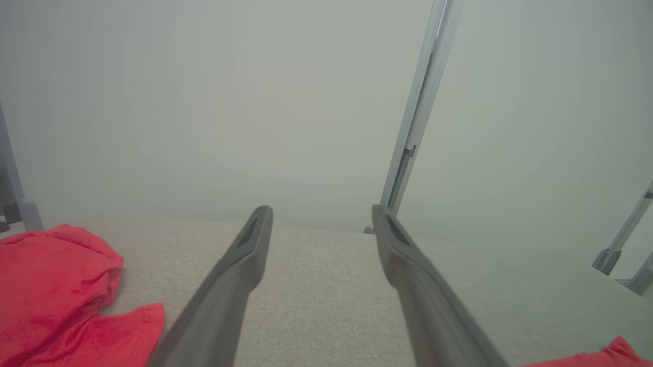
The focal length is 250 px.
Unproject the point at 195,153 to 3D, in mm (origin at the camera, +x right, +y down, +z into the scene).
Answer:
(-327, -104, 628)

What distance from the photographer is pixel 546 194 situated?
32.01 inches

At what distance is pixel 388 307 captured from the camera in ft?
0.964

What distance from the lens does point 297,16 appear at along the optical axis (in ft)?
1.794

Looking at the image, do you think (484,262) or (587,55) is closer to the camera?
(484,262)

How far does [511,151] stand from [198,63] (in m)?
0.876

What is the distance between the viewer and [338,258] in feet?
1.238

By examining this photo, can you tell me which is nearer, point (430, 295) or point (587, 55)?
point (430, 295)

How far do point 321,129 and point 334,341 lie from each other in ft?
1.683

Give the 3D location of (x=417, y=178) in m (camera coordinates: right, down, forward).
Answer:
(0.273, -0.049, 0.750)

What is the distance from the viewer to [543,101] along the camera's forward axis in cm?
68.7

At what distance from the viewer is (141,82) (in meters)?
0.549

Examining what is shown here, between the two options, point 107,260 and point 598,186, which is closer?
point 107,260

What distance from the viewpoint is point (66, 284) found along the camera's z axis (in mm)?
211

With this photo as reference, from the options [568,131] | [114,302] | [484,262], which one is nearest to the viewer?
[114,302]

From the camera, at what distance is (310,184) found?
0.704 metres

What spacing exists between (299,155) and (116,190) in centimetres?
48.0

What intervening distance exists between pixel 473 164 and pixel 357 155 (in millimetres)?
363

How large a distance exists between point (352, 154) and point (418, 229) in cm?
34.7

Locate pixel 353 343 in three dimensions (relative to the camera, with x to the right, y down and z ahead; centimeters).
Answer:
(2.7, 14.6, 24.4)

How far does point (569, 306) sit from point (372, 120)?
0.528 meters

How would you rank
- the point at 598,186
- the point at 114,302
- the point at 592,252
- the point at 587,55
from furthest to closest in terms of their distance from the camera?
1. the point at 592,252
2. the point at 598,186
3. the point at 587,55
4. the point at 114,302

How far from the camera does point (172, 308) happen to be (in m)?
0.247
